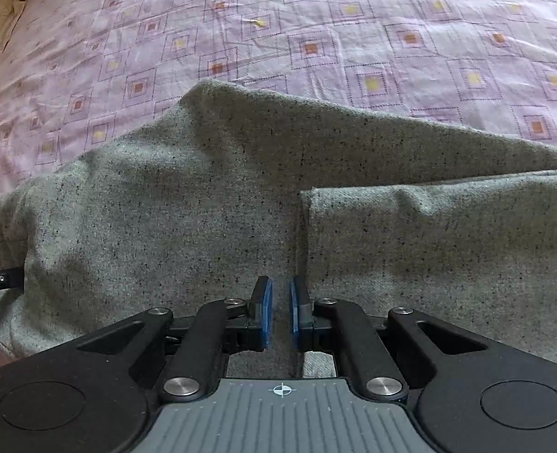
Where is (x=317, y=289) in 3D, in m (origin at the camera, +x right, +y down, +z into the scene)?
(0.022, 0.036, 0.192)

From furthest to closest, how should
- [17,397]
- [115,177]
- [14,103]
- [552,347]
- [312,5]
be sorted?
1. [14,103]
2. [312,5]
3. [115,177]
4. [552,347]
5. [17,397]

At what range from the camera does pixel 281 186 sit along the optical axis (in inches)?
8.45

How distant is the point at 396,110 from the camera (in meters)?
0.219

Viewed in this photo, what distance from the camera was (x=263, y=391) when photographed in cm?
5.9

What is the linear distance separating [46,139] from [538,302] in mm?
464

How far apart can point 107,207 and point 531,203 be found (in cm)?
28.8

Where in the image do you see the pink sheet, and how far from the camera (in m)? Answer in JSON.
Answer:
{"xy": [377, 14], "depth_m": 0.241}

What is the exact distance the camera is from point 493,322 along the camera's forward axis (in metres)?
0.172

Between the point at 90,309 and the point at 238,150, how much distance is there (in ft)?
0.531

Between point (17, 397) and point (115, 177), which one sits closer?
point (17, 397)

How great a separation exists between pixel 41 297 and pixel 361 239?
25.3 cm

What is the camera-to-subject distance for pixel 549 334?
16.2cm

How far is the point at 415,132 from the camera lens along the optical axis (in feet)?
0.618

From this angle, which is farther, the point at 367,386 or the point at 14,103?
the point at 14,103

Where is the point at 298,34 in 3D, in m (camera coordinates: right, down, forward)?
(0.017, -0.160, 0.254)

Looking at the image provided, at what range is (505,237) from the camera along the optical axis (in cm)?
17.7

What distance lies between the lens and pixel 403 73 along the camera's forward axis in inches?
8.79
